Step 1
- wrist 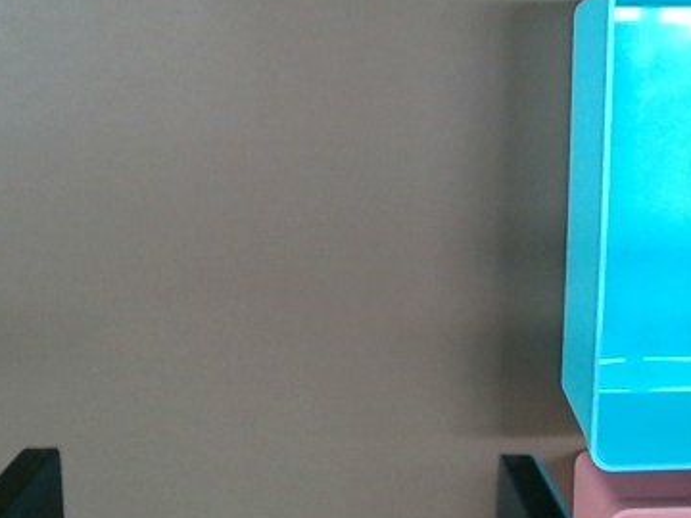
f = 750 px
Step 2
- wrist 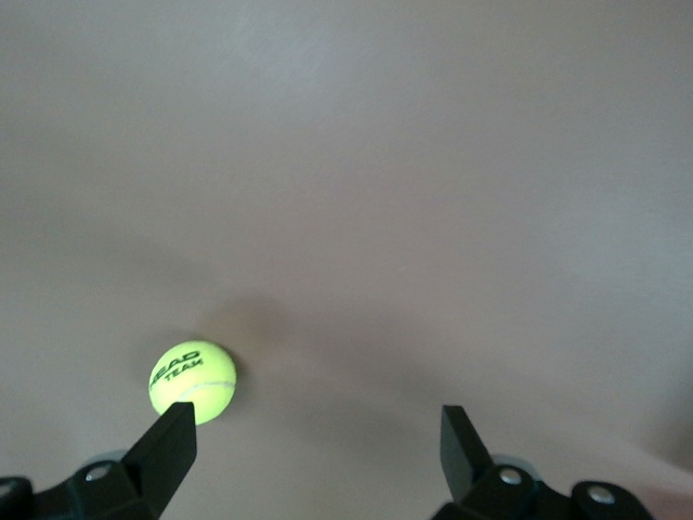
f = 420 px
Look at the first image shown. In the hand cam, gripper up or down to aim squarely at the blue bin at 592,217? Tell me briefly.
Up, in the camera frame.

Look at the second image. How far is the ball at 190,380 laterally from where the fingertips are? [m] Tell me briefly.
Estimate: 0.107 m left.

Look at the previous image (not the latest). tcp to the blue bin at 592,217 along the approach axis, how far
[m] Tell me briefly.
Close to 0.320 m.

